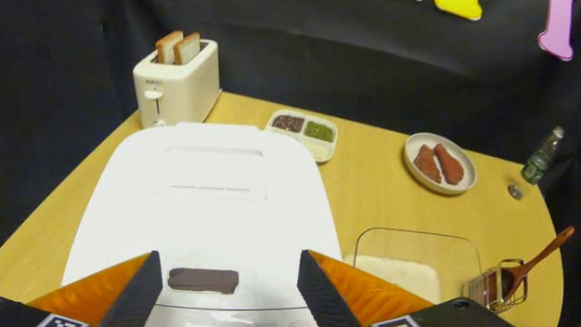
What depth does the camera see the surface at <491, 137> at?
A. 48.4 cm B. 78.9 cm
B. 78.9 cm
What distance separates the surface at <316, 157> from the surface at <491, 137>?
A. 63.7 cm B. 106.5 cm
A. 63.7 cm
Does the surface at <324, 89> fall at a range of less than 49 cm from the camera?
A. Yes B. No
B. No
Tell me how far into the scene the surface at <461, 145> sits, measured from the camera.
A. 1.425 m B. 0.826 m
B. 0.826 m
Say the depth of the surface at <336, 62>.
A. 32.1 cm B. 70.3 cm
B. 70.3 cm
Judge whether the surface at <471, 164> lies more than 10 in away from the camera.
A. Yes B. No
A. Yes
